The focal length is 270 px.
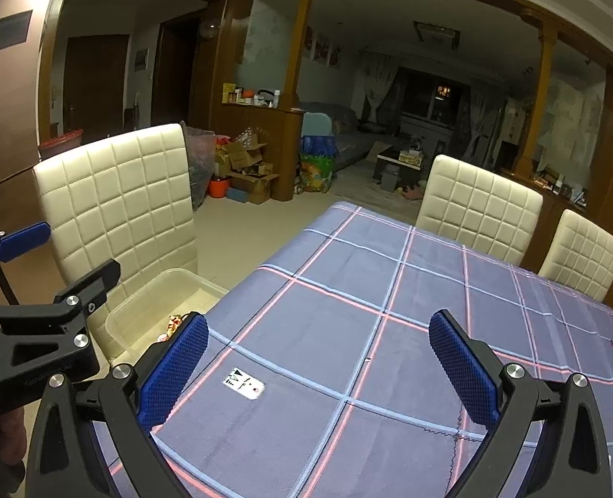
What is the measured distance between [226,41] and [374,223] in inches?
100.57

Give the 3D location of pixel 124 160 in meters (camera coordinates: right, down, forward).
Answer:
(-0.390, -0.184, 0.458)

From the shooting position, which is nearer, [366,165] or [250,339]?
[250,339]

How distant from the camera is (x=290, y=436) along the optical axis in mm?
231

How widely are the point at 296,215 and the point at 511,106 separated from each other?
4.283 metres

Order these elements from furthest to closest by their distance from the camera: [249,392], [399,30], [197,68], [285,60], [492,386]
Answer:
[399,30], [285,60], [197,68], [249,392], [492,386]

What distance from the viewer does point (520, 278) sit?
536 mm

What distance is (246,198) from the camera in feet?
7.997

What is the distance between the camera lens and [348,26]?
3.396 metres

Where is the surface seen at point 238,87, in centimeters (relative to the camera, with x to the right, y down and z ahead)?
(-72.3, -166.2, 238.6)

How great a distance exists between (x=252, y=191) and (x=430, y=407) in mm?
2343

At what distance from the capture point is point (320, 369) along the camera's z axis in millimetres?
309

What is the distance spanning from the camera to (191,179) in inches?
83.63

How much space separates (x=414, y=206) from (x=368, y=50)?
409.5 centimetres

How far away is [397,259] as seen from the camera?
1.786 ft

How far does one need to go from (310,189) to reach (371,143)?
8.101 ft

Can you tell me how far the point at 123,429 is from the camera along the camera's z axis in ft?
0.153

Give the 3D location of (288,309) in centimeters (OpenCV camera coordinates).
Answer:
(-2.6, 8.8, 38.9)

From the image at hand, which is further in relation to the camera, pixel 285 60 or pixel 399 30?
pixel 399 30

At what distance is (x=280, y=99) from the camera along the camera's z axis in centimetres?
214.8

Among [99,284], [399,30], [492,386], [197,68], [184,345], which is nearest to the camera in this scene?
[492,386]

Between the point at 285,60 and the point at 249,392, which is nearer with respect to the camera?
the point at 249,392

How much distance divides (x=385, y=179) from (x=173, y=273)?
3.103 metres
